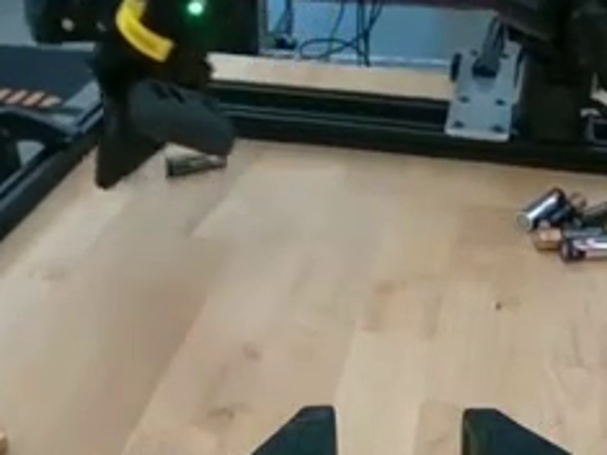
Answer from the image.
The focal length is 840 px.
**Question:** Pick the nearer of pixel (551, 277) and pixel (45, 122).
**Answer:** Pixel (551, 277)

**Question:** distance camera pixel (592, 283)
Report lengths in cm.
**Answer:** 52.9 cm

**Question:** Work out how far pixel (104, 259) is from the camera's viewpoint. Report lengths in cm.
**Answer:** 56.0 cm

